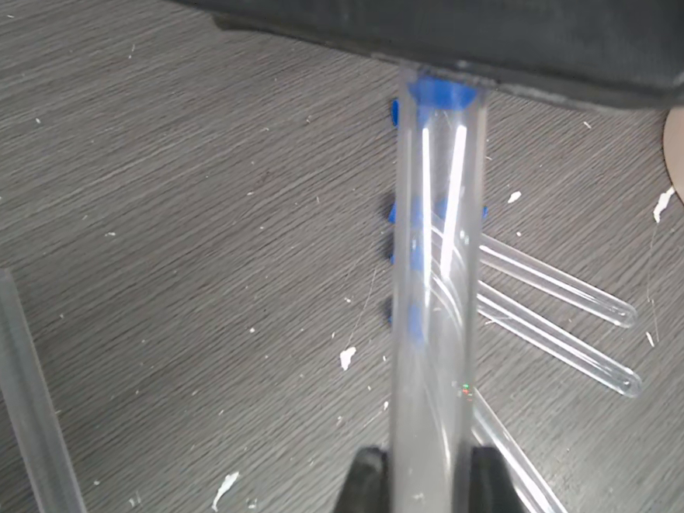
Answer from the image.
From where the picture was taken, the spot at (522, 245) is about 309 mm away.
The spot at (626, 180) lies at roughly 332 mm from the camera.
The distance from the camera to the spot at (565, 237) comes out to 315 mm.
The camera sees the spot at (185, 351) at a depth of 272 mm.
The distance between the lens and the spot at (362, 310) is 287 mm.
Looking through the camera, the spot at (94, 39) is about 306 mm away.
